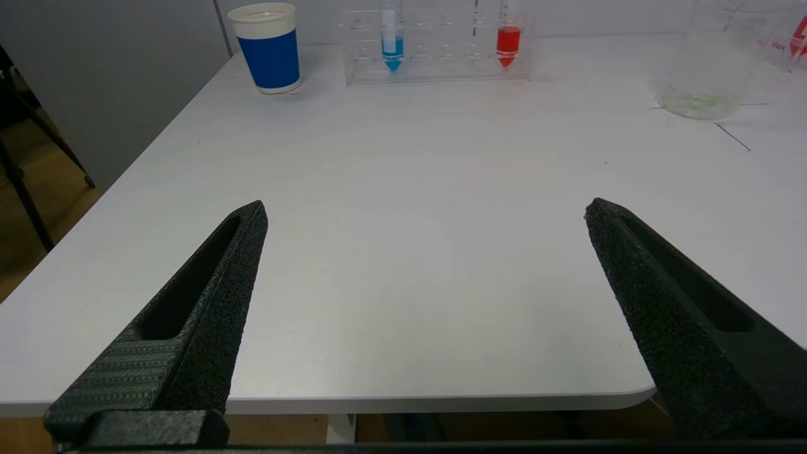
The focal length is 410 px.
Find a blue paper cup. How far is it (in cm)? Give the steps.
Pixel: (270, 53)
Edge pixels: (241, 50), (297, 46)
Size in the image = sqrt((297 - 241)**2 + (50 - 46)**2) = 56 px
Actual size ~ 6.5 cm
Distance from the camera = focal length * actual size / size in the image = 410 * 6.5 / 56 = 47.6 cm
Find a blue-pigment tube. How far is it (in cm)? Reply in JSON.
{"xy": [393, 47], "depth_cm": 51.7}
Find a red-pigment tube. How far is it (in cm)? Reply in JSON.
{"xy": [509, 45], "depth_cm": 49.6}
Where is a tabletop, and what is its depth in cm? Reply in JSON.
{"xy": [403, 252], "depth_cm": 29.7}
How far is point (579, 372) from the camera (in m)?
0.223
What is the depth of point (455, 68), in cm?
52.3
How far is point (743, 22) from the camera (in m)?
0.354
